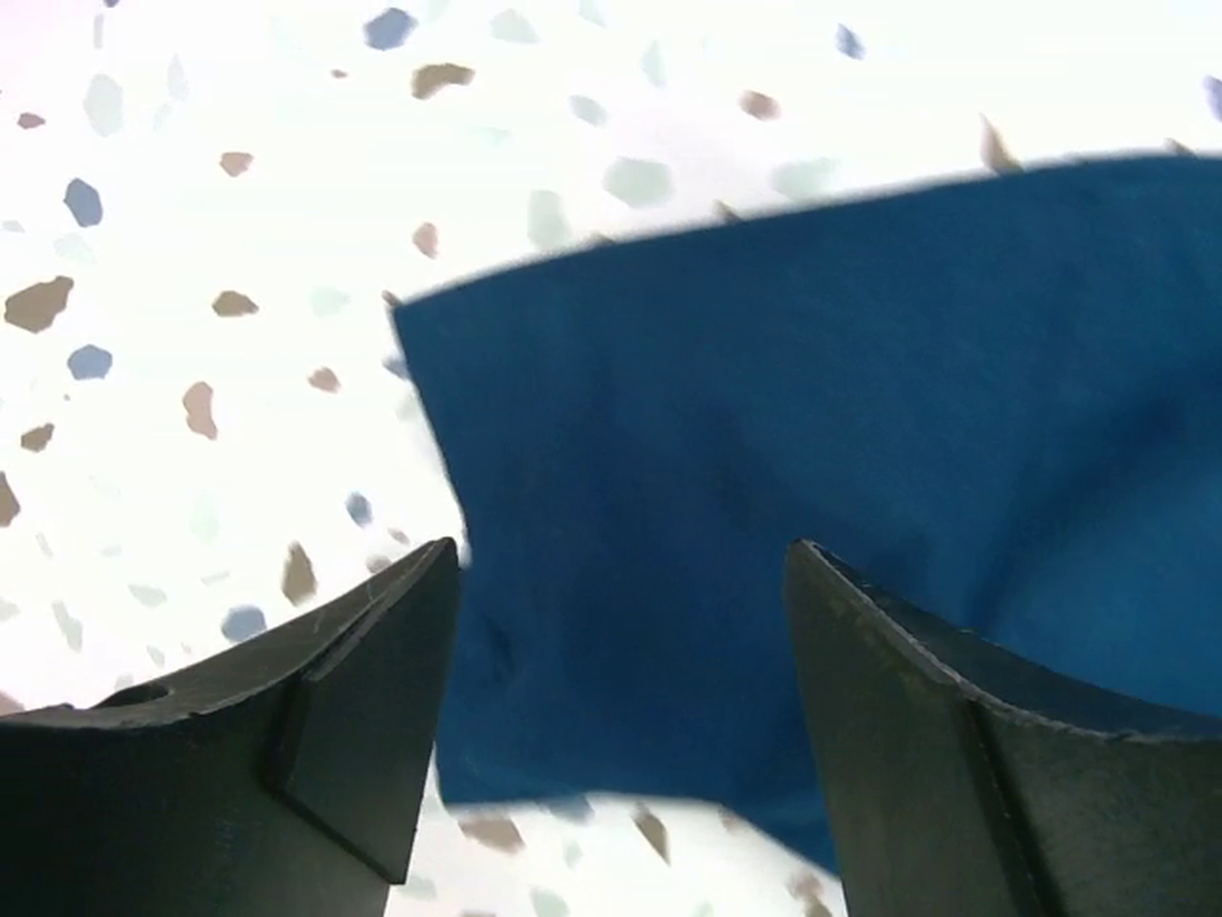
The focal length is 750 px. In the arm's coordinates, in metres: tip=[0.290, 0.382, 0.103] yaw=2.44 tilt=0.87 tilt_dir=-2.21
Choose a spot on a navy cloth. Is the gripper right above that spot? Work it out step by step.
Navy cloth: at (957, 383)
Going straight down, the gripper lands at: (643, 526)
Offset right in the image ≈ 0.094 m
Offset up in the image ≈ 0.043 m
Image right, in the arm's axes = (cos(yaw), sin(yaw)) = (cos(2.44), sin(2.44)) = (-0.764, 0.645)
Image up, in the arm's axes = (-sin(yaw), cos(yaw)) = (-0.645, -0.764)
Move = offset right * image right + offset up * image up = 0.094 * (-0.764, 0.645) + 0.043 * (-0.645, -0.764) = (-0.100, 0.028) m
New position = tip + move = (0.290, 0.382) + (-0.100, 0.028) = (0.190, 0.410) m
Length of the move = sqrt((-0.100)^2 + 0.028^2) = 0.104 m
Lined up (within 0.02 m)? 0.104 >= 0.02, so no
